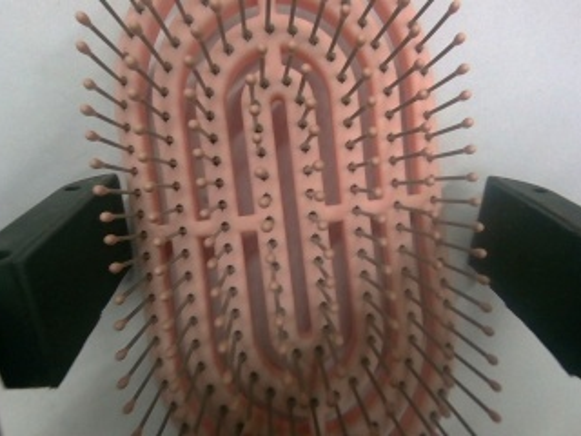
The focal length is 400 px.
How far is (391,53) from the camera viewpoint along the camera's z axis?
0.261 ft

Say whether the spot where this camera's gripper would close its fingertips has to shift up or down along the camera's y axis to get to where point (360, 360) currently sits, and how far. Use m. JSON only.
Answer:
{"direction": "down", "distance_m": 0.037}

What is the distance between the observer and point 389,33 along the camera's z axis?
82 millimetres

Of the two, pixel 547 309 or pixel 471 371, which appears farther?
pixel 471 371

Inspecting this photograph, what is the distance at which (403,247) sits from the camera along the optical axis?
0.279 feet

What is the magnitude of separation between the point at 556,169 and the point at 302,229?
2.79 inches

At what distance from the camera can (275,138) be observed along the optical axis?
0.271ft

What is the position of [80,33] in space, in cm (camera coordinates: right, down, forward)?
(-5.2, -4.6, 9.6)

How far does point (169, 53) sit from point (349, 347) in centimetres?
7.4

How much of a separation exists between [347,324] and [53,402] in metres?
0.078

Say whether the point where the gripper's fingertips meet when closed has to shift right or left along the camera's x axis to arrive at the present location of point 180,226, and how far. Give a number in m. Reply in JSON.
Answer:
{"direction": "left", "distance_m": 0.025}

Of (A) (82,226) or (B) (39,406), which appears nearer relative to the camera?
(A) (82,226)

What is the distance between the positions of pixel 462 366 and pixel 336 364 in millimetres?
38

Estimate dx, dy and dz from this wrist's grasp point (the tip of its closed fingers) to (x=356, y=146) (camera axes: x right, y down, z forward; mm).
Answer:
(12, -11, -24)

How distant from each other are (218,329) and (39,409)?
2.27 inches

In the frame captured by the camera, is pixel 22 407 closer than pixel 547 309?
No

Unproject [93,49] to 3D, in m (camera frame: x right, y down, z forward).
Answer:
(-0.049, -0.042, 0.096)

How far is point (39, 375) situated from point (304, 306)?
2.02 inches

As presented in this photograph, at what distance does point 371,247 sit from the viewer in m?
0.085

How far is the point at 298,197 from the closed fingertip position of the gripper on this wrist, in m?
0.025

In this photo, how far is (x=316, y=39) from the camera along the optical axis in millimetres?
81

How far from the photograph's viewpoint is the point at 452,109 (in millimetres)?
101

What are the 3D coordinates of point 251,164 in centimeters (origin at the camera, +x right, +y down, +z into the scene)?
(-0.8, -1.1, 8.1)

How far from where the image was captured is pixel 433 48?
100 mm

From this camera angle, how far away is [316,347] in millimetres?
90
